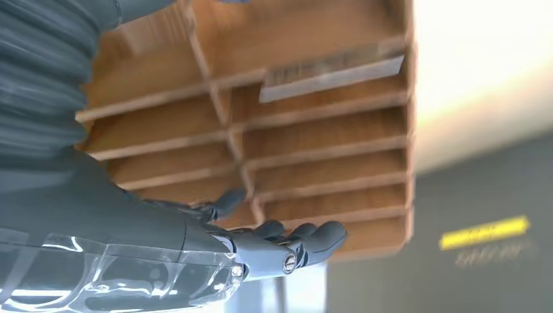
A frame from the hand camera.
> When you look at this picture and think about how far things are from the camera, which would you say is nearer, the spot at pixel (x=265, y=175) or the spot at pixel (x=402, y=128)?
spot at pixel (x=402, y=128)
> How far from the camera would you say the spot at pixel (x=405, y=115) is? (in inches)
6.2
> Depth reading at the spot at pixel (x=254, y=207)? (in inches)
7.7
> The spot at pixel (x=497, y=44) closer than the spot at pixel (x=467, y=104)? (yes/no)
Yes
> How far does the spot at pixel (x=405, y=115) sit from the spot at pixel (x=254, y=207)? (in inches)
4.4
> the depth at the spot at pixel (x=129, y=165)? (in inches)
7.8
